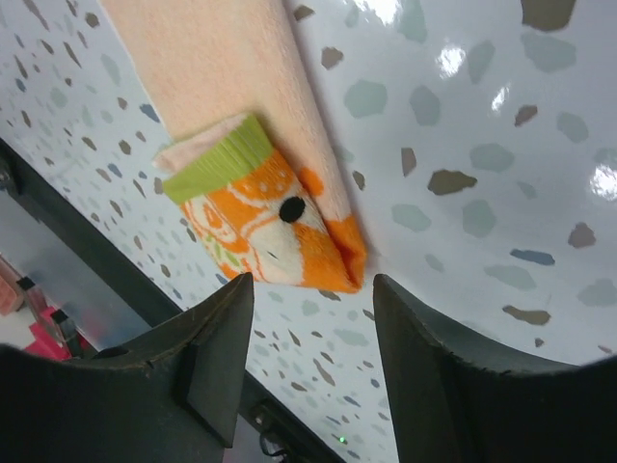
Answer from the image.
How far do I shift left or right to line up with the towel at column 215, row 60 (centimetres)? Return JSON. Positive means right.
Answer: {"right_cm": -5.0}
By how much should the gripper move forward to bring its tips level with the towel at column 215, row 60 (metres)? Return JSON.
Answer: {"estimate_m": 0.109}
